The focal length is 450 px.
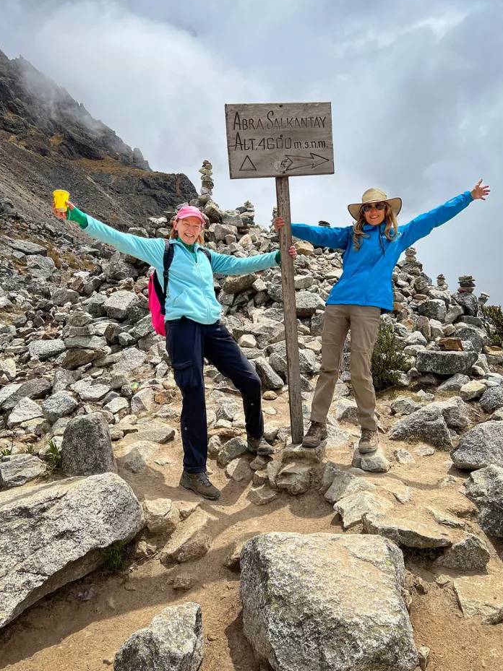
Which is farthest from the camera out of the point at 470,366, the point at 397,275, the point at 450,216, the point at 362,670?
the point at 397,275

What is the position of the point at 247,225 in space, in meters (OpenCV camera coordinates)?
(-0.13, -3.72, 15.20)

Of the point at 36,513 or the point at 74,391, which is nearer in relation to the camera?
the point at 36,513

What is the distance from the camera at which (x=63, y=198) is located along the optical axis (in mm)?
4447

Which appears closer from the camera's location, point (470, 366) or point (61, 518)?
point (61, 518)

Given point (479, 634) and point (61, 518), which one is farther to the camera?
point (61, 518)

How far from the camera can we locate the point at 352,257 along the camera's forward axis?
5.12m

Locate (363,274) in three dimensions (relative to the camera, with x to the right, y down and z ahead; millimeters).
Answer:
(1257, -689, 5015)

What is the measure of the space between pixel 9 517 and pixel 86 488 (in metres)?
0.62

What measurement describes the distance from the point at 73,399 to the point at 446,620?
20.9ft

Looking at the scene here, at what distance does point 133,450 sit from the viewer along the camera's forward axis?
5806 millimetres

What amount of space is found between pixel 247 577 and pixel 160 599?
0.94 m

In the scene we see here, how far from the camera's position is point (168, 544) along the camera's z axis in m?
4.30

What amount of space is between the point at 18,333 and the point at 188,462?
1008cm

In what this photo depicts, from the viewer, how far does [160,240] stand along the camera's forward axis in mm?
4996

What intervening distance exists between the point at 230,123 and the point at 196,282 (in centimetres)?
181

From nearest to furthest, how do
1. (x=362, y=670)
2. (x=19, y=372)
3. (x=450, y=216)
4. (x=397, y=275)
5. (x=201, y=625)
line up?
(x=362, y=670), (x=201, y=625), (x=450, y=216), (x=19, y=372), (x=397, y=275)

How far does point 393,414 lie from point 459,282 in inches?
296

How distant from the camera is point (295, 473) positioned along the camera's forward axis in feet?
16.4

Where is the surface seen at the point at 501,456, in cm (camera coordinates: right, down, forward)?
(279, 135, 505)

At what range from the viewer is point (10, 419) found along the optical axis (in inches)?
306

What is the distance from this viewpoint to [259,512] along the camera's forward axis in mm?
4763

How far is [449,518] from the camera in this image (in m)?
4.07
